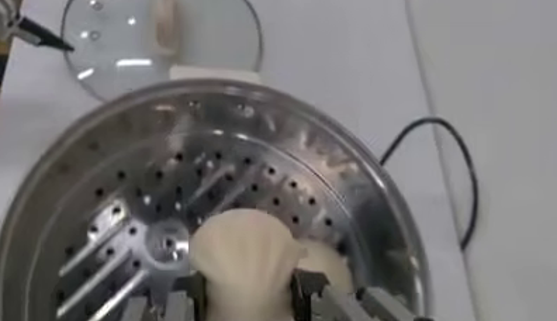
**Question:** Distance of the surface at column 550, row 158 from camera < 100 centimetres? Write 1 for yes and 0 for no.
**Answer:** 1

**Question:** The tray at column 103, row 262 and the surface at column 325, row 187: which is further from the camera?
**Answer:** The surface at column 325, row 187

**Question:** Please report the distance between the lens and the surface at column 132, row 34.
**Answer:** 63.3 centimetres

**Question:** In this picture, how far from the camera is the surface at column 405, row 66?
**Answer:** 72.6 centimetres

